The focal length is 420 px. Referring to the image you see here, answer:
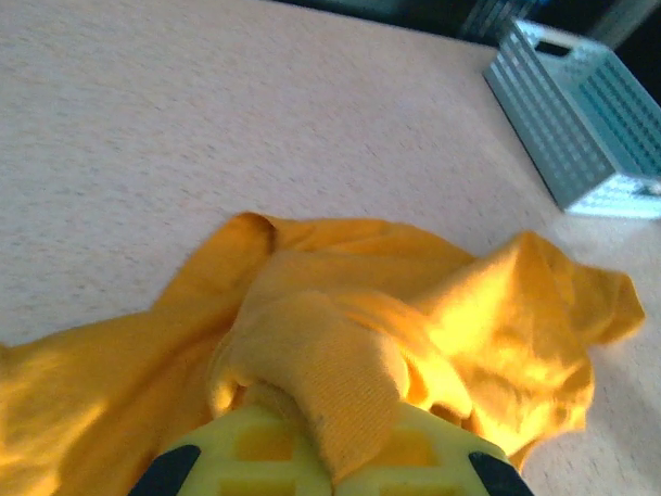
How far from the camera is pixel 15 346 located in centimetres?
22.6

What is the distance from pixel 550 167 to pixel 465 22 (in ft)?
1.03

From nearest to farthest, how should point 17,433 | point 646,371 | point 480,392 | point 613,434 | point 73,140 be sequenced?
1. point 17,433
2. point 480,392
3. point 73,140
4. point 613,434
5. point 646,371

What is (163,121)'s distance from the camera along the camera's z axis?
0.38 m

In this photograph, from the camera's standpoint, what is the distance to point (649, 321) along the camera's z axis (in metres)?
0.47

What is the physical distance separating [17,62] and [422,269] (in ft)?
1.28

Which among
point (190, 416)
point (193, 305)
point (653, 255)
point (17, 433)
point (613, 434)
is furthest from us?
point (653, 255)

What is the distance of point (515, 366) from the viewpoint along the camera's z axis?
1.039 ft

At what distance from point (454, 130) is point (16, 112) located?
45.9cm

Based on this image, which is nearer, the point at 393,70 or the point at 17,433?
the point at 17,433

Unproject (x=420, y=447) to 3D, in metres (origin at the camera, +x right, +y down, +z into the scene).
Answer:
(0.015, 0.033, 0.069)

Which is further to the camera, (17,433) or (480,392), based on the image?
(480,392)

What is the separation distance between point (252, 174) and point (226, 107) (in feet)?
0.28

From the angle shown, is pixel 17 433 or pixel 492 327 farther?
pixel 492 327

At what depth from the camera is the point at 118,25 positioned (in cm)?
42.8

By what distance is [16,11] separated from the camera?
39.0 centimetres

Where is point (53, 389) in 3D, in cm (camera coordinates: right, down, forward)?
(-14.2, 7.3, 21.4)

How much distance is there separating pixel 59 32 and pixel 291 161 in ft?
0.82

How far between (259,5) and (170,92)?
21.9cm

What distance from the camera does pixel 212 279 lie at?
314 millimetres

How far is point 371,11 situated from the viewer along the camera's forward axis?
630 millimetres

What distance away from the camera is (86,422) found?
0.22 metres

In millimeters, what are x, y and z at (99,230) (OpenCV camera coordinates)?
(-169, -13, 305)
